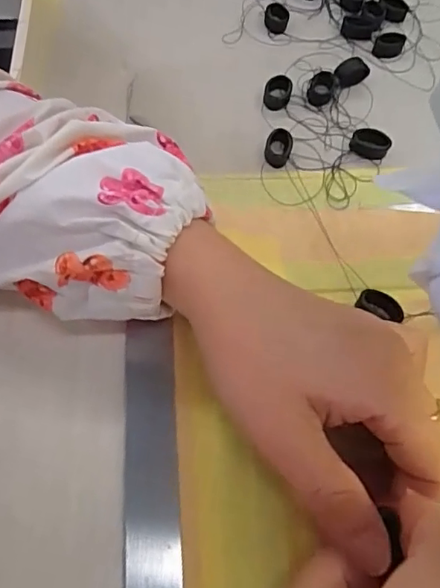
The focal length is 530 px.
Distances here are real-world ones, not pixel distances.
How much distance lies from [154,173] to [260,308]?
0.069 metres

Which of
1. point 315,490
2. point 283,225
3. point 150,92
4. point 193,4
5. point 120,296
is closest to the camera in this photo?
point 315,490

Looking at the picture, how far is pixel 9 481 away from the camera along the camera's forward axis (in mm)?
232

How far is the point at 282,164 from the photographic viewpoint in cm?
29.4

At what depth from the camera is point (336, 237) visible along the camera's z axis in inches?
10.91

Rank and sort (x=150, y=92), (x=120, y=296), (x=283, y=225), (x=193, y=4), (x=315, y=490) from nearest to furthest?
(x=315, y=490), (x=120, y=296), (x=283, y=225), (x=150, y=92), (x=193, y=4)

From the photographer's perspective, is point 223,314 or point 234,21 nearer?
point 223,314

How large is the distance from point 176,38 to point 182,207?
18.4 cm

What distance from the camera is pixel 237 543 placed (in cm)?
22.1

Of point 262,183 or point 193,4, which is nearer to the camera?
point 262,183

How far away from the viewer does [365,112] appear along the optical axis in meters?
0.308

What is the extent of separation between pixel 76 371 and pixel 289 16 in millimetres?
264

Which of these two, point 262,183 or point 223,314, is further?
point 262,183

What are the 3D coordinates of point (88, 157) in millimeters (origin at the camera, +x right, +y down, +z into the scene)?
(-53, -55, 207)

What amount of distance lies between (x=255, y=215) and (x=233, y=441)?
4.43 inches

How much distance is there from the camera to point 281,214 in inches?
11.11

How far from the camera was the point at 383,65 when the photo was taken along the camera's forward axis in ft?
1.100

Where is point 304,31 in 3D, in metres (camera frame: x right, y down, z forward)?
(0.058, -0.177, 0.346)

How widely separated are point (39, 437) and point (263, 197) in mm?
161

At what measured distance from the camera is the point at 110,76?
12.40 inches

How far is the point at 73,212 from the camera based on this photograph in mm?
200

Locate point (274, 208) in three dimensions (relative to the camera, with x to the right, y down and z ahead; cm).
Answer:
(2.9, -4.6, 28.4)

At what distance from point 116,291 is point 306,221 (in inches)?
4.51
